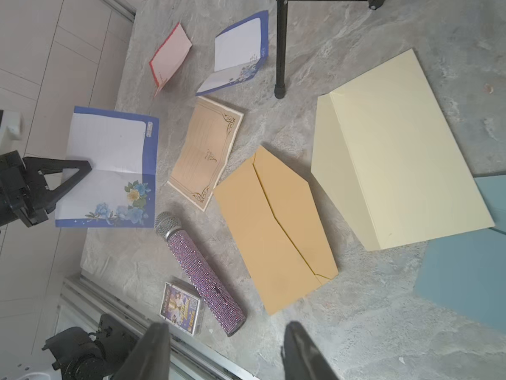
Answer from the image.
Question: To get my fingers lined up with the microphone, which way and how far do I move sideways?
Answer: 3.5cm to the left

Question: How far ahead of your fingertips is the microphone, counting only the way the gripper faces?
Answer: 29.0cm

